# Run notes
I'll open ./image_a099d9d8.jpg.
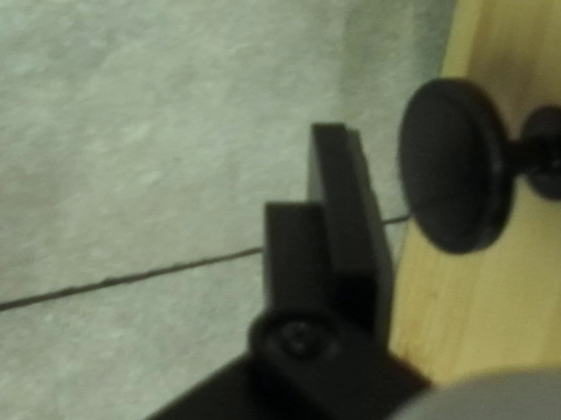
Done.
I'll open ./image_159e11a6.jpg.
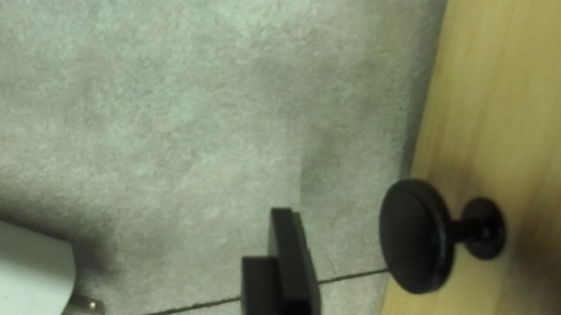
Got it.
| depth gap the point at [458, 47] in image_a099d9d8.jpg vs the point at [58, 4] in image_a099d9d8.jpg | 1.3 inches. |
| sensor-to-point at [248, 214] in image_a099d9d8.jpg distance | 8.4 inches. |
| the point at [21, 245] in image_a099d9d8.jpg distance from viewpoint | 7.6 inches. |
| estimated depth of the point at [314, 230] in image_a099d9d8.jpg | 5.2 inches. |
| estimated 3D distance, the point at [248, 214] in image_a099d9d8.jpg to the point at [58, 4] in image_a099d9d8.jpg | 2.6 inches. |
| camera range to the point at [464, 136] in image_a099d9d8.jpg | 6.8 inches. |
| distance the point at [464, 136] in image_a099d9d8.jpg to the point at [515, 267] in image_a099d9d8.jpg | 1.4 inches. |
